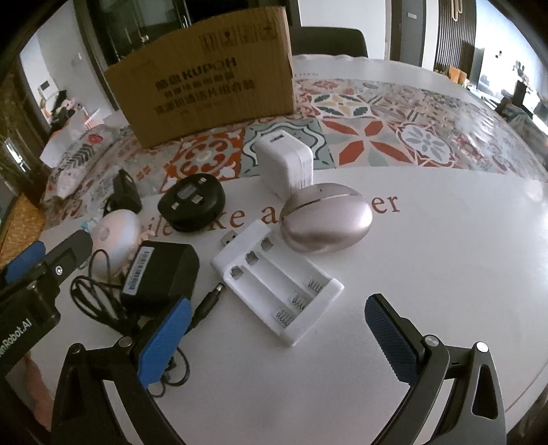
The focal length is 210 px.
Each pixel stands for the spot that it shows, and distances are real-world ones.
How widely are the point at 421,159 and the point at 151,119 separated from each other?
0.34 meters

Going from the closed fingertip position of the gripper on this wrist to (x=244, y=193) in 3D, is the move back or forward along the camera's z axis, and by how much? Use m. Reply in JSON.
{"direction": "forward", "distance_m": 0.050}

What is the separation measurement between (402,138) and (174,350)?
28.9 cm

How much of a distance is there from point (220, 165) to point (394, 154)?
18.5 cm

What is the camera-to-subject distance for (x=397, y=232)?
0.14 m

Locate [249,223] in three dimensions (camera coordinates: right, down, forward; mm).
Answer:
(-22, -9, 162)

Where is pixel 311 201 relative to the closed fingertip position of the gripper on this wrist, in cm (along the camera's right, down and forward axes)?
(2.1, -5.8, 0.3)

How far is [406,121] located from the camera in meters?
0.22

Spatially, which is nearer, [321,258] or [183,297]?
[183,297]

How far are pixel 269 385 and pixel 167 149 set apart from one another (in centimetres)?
29.3

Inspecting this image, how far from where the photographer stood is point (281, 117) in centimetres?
24.3

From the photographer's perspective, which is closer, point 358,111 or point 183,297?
point 183,297

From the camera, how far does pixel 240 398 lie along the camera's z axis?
3.85 inches

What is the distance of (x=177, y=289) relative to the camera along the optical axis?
0.11 m

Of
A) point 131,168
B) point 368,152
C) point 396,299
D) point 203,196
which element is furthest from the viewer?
point 131,168

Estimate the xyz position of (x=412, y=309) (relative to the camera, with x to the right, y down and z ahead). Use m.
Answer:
(0.089, 0.049, 0.112)

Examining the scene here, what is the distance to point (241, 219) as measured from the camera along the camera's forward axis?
0.17 metres

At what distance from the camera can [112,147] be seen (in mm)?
318

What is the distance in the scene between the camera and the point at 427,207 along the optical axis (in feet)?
0.49

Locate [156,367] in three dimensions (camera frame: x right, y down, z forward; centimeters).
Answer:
(-4.9, 5.3, 6.2)

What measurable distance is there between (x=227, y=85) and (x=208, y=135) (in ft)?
0.24

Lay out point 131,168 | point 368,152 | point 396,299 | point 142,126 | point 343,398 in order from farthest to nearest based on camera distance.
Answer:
point 131,168 → point 142,126 → point 368,152 → point 396,299 → point 343,398

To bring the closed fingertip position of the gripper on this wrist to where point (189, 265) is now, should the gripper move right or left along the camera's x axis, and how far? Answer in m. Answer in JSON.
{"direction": "left", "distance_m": 0.060}

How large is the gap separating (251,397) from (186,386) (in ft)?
0.14

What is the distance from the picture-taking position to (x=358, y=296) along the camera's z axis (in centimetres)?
12.3

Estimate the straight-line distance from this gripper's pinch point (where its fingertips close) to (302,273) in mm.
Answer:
20
